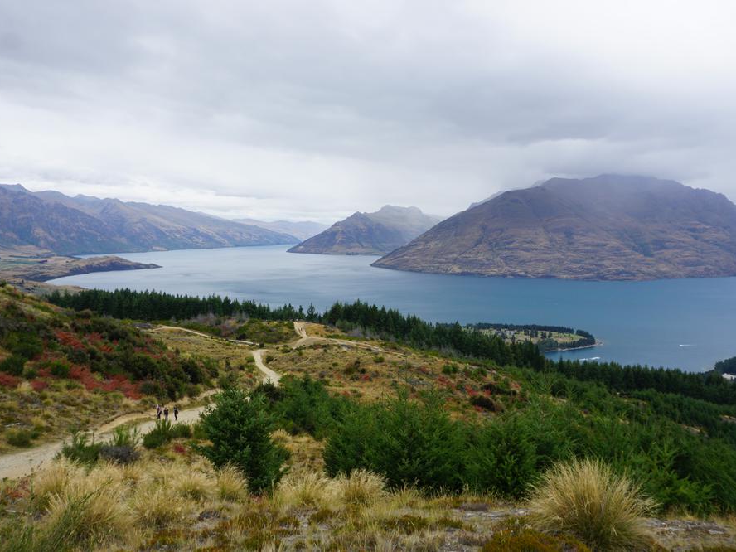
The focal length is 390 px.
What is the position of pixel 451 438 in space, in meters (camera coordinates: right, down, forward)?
(2.54, 5.01, 12.04)

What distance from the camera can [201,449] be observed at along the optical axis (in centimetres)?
1192

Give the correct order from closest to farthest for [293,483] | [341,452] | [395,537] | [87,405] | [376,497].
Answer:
[395,537] → [376,497] → [293,483] → [341,452] → [87,405]

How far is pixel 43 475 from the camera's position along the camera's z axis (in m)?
9.69

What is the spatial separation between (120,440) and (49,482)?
7186 mm

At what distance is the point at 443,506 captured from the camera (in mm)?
9315

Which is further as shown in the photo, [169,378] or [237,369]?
[237,369]

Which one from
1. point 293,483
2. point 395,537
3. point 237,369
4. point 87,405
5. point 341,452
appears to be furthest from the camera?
point 237,369

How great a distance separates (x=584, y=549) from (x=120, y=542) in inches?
324

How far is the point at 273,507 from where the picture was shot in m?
9.21

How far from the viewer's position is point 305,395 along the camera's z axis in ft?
104

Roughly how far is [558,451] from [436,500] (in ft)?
13.8

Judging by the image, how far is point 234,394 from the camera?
13.2m

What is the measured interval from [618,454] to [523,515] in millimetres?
6737

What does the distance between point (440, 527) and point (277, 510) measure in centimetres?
376

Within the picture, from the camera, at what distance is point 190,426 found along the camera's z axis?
75.4ft

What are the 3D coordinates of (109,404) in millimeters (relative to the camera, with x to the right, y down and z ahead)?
(-16651, 8387, 25063)

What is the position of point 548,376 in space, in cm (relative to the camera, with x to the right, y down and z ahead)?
(815, 462, 1793)

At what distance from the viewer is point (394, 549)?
682cm

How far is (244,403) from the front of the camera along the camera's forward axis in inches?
509

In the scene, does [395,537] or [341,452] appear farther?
[341,452]

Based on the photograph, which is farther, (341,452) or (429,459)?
(341,452)

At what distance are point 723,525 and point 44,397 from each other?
29.4 meters
